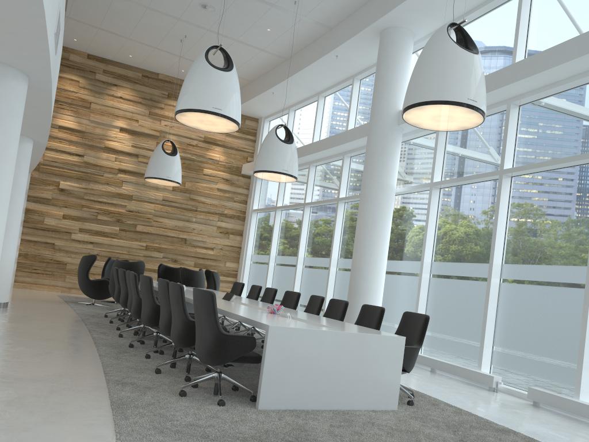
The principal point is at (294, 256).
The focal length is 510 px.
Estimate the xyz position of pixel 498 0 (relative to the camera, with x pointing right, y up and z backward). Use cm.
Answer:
(331, 414, -825)

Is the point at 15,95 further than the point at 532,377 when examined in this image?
No

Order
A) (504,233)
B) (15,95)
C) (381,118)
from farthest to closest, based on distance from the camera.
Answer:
(381,118) > (504,233) > (15,95)

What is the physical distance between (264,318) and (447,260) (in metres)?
4.64

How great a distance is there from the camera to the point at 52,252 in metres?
13.9

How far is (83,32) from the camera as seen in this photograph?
12.9m

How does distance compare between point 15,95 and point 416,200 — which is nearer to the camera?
point 15,95

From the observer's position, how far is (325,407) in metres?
4.69

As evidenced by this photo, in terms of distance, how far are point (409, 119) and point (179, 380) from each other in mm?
3717

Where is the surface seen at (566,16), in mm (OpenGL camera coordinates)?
(3812, 3348, -7139)

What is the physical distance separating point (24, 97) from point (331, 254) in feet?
24.2

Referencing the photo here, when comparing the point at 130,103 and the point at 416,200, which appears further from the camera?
the point at 130,103

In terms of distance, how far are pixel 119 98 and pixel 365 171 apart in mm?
8553

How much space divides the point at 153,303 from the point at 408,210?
5393 mm

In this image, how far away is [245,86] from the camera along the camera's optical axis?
15.1 meters

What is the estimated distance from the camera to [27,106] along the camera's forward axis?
283 inches

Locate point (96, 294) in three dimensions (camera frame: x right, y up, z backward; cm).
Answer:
(-443, -85, -1140)

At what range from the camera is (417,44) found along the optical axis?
32.9ft

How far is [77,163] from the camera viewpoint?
557 inches

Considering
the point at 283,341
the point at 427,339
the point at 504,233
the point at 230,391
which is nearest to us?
the point at 283,341

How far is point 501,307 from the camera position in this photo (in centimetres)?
749

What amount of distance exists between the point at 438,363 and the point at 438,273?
64.9 inches

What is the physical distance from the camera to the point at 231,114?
6.55 m
